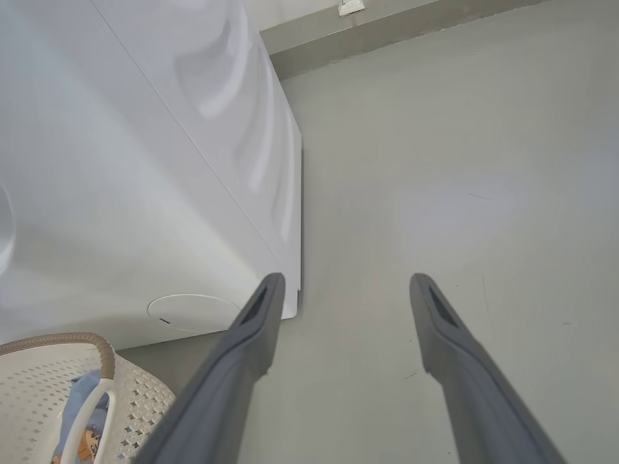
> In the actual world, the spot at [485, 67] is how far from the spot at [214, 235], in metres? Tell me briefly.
Approximately 0.642 metres.
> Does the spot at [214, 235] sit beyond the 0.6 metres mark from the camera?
No.
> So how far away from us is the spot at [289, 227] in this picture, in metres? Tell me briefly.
Looks like 0.447 metres.
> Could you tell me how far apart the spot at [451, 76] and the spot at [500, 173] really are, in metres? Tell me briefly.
I'd say 0.295 metres.
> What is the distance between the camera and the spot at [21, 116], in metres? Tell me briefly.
About 0.187 metres from the camera.
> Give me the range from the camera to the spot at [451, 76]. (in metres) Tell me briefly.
It's 0.619 metres away.
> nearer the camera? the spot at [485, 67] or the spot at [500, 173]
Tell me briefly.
The spot at [500, 173], it seems.
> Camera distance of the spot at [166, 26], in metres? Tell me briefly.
The spot at [166, 26] sits about 0.256 metres away.
